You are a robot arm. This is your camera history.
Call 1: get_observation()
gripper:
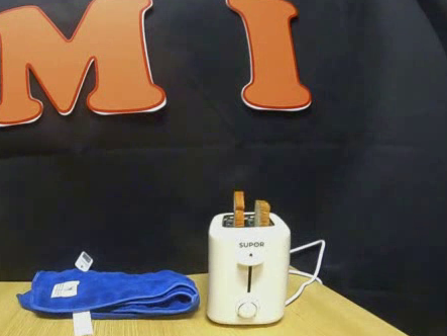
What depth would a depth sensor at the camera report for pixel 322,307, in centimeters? 44.2
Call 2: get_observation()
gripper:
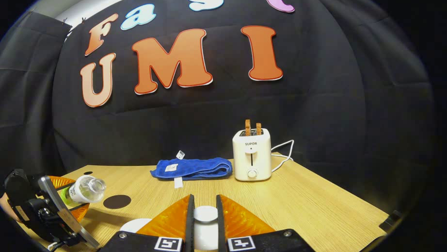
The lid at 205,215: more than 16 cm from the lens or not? No.
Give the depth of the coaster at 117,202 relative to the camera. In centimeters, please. 30.7
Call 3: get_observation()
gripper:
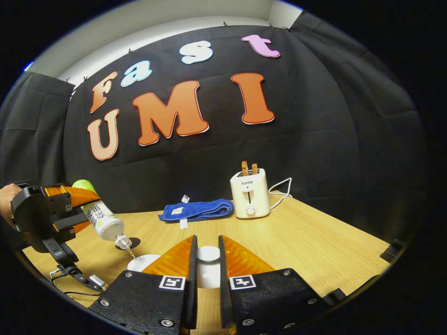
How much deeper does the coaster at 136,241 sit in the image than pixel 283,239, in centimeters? 7.1
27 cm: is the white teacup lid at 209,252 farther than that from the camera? No.
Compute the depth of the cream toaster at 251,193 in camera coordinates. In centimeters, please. 42.2
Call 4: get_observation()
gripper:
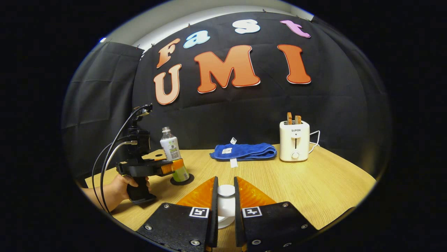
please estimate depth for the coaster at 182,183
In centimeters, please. 28.9
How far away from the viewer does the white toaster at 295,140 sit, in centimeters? 31.3
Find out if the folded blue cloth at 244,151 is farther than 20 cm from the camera Yes.
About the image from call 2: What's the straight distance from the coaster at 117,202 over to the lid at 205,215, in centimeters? 37.3
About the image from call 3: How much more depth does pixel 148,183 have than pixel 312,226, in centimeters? 35.7
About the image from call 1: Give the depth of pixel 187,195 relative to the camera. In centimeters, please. 58.8
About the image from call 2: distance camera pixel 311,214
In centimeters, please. 21.6
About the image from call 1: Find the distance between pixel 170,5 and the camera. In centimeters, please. 58.3
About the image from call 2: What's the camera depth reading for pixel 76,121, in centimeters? 58.9
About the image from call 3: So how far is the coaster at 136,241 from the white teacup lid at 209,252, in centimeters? 37.9
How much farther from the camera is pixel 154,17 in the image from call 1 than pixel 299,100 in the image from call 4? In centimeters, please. 12.5
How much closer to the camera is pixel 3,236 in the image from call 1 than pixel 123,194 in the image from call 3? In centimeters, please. 13.1
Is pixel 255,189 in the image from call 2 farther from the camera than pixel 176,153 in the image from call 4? Yes.
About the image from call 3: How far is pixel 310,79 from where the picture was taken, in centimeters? 53.6
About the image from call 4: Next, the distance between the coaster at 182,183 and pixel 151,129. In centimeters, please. 67.8
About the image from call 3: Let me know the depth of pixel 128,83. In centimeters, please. 61.3
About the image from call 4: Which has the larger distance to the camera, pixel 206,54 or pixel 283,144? pixel 206,54
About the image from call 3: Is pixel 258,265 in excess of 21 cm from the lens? No.
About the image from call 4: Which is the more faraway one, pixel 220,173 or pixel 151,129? pixel 151,129
